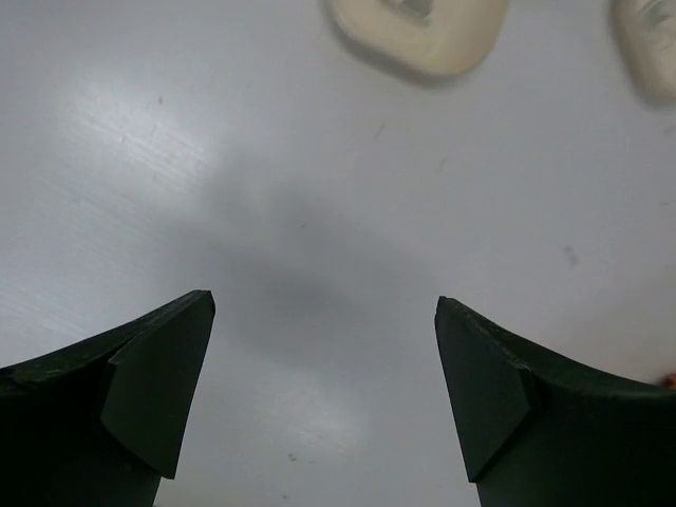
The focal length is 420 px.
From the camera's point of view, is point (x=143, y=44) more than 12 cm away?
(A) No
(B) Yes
B
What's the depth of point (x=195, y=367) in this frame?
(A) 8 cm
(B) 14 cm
B
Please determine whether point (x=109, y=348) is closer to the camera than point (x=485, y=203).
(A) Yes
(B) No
A
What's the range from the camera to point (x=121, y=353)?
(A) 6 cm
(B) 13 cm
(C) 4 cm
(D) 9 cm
D
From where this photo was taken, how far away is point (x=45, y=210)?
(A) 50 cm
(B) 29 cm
B
